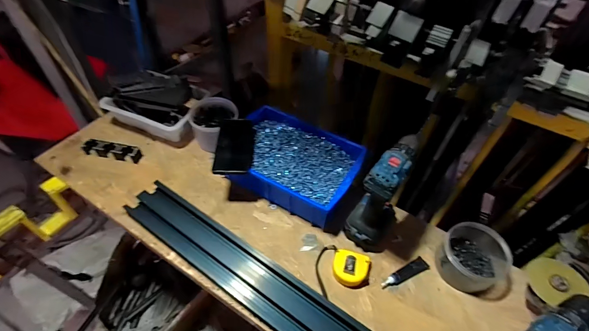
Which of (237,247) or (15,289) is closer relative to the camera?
(237,247)

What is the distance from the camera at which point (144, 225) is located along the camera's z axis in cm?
67.1

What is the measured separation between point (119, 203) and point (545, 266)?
853 millimetres

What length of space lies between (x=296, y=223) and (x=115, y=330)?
2.563 ft

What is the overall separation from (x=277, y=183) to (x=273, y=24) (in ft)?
1.353

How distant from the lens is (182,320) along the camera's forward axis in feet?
3.184

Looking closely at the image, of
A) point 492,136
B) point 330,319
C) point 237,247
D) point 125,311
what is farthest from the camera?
point 125,311

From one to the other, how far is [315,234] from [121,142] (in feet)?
1.774

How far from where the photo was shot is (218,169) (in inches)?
25.79

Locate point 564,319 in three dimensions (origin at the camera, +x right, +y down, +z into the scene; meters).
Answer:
(0.331, 0.189, 0.387)

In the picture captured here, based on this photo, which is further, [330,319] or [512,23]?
[512,23]

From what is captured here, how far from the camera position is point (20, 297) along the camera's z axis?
1.239 metres

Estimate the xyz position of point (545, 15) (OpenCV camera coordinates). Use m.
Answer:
(0.487, -0.292, 0.617)

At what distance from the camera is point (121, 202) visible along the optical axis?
0.709 m

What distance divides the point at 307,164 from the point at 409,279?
32.0cm

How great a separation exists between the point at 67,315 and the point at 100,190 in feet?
2.265

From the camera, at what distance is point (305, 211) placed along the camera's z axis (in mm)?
656

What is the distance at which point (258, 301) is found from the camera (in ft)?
1.915

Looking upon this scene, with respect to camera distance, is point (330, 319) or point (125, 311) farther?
point (125, 311)

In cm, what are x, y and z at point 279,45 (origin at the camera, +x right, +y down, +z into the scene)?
(-4.0, -32.0, 85.4)

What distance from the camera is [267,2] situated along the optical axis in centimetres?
75.9

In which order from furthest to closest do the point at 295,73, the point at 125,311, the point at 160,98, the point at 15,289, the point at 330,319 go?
the point at 15,289 → the point at 125,311 → the point at 295,73 → the point at 160,98 → the point at 330,319

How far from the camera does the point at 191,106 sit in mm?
799
